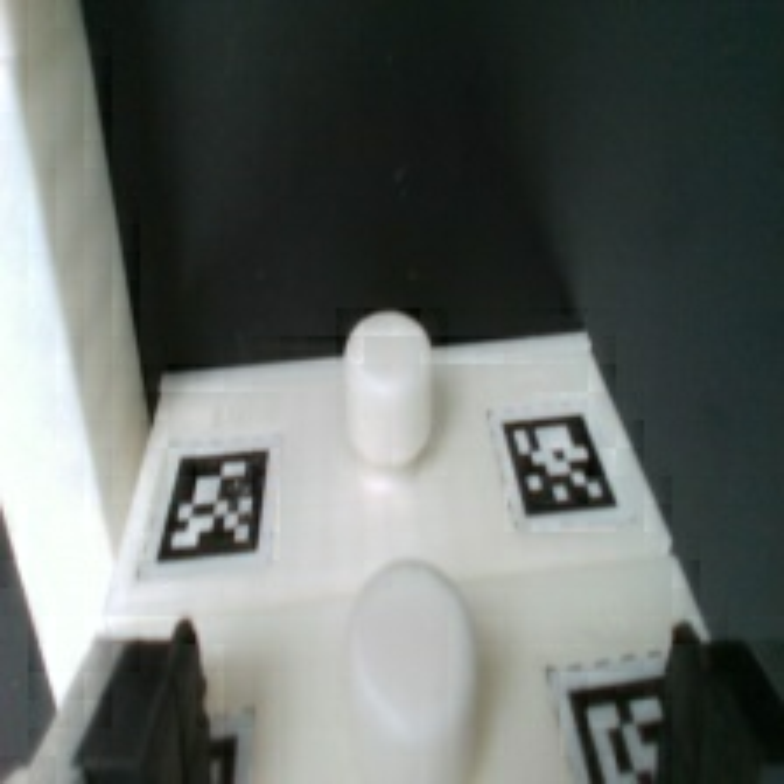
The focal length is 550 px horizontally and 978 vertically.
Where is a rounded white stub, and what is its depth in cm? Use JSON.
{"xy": [386, 355], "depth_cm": 11.6}
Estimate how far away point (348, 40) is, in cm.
12.1
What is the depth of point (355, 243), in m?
0.136
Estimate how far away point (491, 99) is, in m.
0.129
